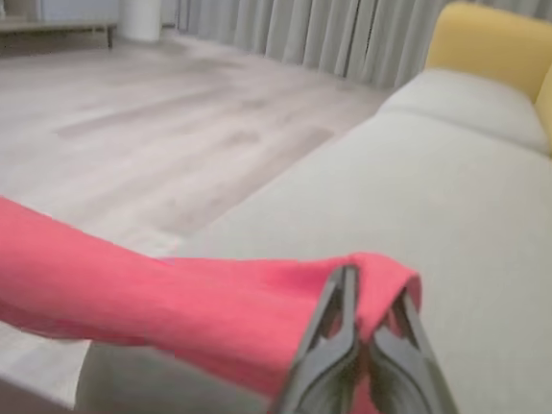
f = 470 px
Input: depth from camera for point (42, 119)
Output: Around 178.8 cm.
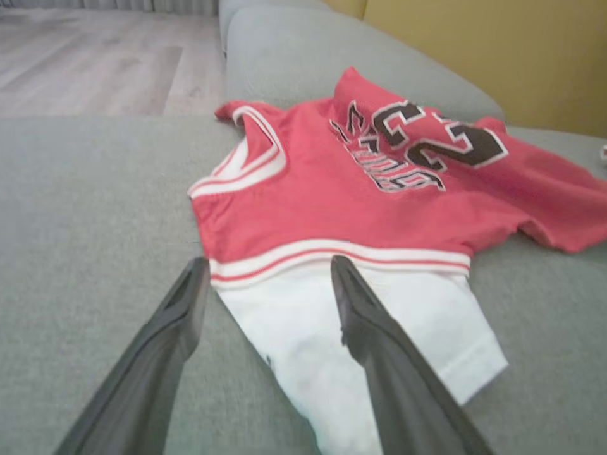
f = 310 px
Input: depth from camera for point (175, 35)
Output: Around 217.0 cm.
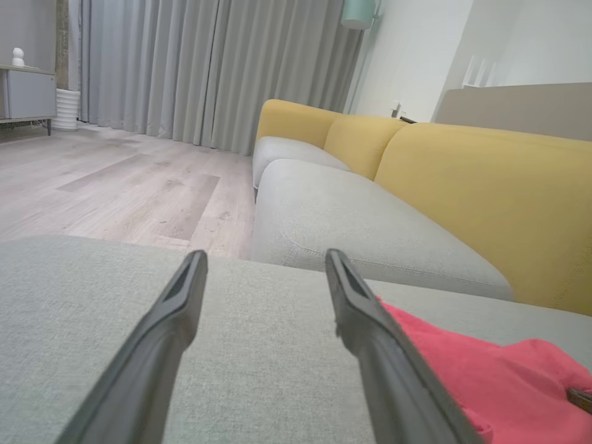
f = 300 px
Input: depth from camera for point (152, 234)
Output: Around 117.5 cm.
